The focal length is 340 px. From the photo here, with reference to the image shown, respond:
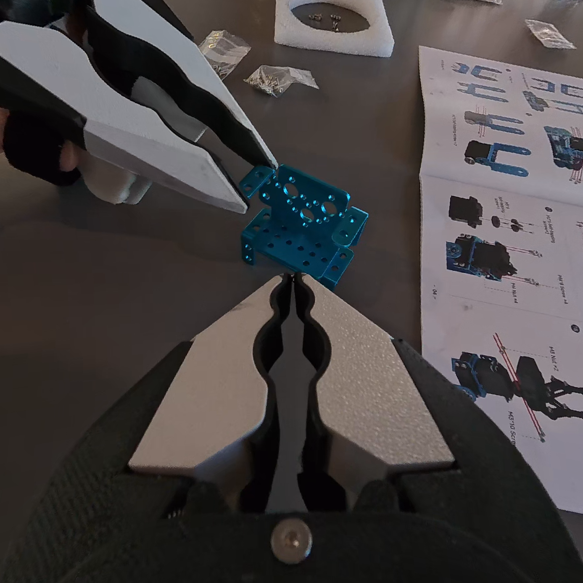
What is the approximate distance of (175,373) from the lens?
85 millimetres

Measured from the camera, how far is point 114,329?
0.176 m

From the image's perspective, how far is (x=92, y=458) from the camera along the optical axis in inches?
2.56

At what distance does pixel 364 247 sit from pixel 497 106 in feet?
0.696

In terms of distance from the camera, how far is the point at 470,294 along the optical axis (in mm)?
206

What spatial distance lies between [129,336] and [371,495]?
15.3cm

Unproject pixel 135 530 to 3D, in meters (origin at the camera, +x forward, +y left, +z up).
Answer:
(0.054, 0.025, -0.039)

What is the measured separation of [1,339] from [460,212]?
0.927 feet

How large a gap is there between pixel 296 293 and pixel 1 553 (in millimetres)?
148

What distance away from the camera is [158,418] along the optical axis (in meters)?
0.073

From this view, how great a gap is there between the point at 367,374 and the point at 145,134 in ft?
0.389

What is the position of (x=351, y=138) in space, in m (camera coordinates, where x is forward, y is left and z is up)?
(0.275, -0.048, 0.121)

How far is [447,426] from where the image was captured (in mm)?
70

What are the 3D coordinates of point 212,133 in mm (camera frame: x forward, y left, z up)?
(264, 60, 119)

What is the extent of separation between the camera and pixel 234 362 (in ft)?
0.289

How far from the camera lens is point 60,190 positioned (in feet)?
0.726

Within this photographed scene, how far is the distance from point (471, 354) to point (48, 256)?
24.4 cm

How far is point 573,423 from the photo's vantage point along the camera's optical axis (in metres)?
0.169
